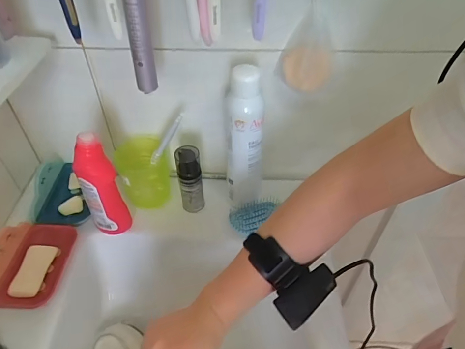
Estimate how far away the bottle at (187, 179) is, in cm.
56.9
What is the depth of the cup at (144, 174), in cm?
58.7
